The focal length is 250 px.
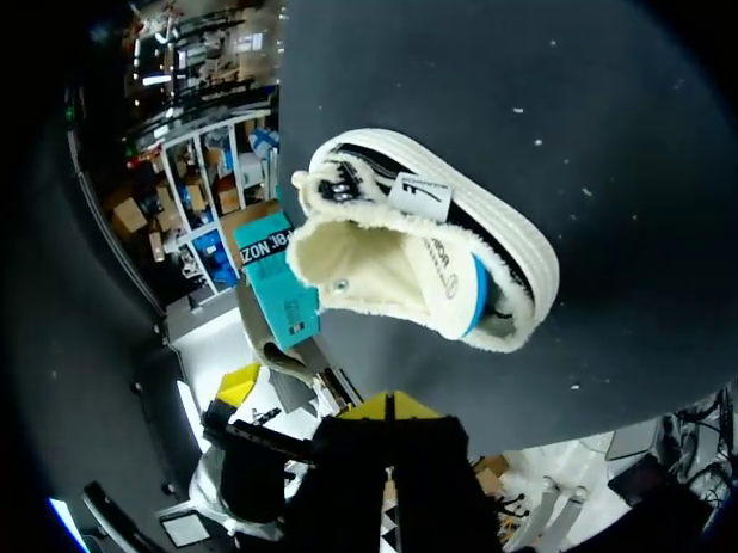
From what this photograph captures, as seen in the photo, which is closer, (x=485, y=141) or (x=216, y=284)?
(x=485, y=141)

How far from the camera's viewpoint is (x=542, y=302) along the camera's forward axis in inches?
4.47

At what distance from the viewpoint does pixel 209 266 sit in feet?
9.890

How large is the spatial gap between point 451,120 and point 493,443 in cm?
33.9

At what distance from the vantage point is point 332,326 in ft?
2.109

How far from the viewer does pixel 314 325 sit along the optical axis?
2.485 feet

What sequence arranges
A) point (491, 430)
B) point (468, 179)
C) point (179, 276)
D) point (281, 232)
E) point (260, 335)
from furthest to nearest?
point (179, 276), point (260, 335), point (281, 232), point (491, 430), point (468, 179)

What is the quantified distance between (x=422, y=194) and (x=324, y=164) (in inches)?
3.91

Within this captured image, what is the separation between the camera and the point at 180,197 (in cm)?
201.6

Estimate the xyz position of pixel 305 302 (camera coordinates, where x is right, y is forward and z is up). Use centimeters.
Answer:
(-16.5, 62.8, -6.6)

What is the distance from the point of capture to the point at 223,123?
5.741ft

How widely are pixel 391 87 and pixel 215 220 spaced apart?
2958 millimetres

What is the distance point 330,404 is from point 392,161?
144.6 cm

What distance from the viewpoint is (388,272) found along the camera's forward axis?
0.589 ft

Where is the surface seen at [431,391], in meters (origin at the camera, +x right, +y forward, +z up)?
(0.086, 0.316, -0.159)

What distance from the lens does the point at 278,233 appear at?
0.574 meters

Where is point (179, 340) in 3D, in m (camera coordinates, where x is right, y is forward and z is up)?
(-3.073, 3.086, -0.947)

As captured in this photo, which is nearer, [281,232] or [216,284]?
[281,232]

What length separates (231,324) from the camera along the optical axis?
138.21 inches

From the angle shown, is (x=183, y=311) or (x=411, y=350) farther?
(x=183, y=311)

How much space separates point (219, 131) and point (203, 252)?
159.7 centimetres

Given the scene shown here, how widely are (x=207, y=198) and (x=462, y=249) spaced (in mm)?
2957

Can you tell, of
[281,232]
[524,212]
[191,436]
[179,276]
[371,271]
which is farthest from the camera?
[179,276]
